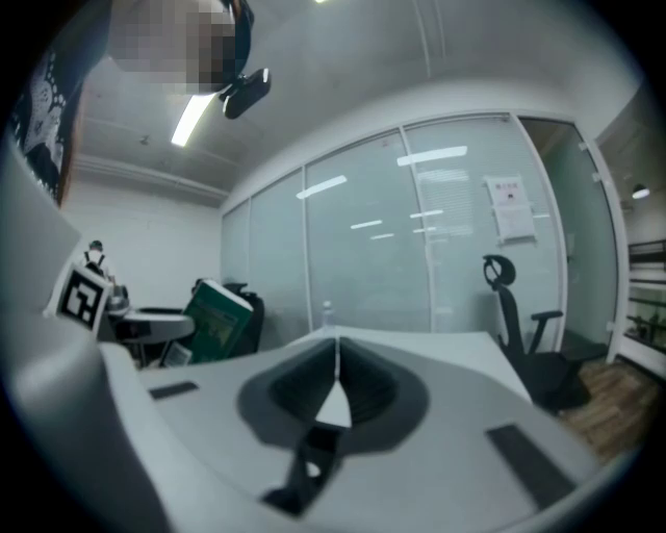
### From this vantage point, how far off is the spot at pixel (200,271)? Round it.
248 centimeters

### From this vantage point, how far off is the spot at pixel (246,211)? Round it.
223 centimeters

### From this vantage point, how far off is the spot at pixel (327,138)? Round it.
150 centimeters

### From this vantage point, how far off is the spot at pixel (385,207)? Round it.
118 centimeters

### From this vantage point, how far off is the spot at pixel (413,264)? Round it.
107 centimeters

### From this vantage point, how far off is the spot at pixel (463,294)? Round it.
88 centimeters

